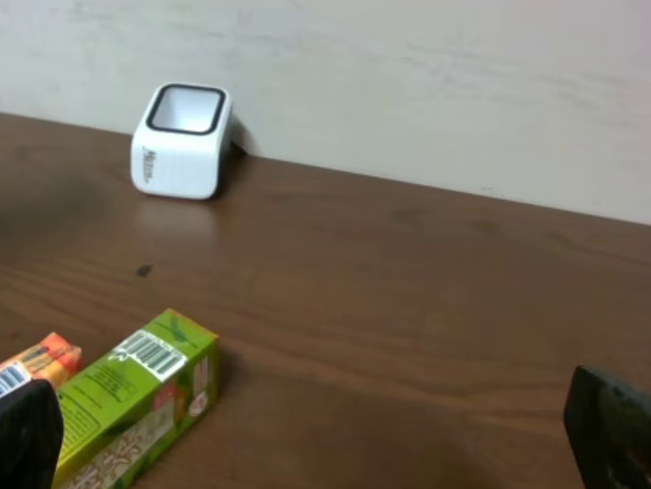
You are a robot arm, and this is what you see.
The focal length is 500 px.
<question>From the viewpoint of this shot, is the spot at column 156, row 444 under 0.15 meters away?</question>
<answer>no</answer>
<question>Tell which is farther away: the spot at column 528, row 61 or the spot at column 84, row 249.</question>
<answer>the spot at column 528, row 61</answer>
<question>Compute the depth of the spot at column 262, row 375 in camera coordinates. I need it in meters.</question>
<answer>approximately 0.320 meters</answer>
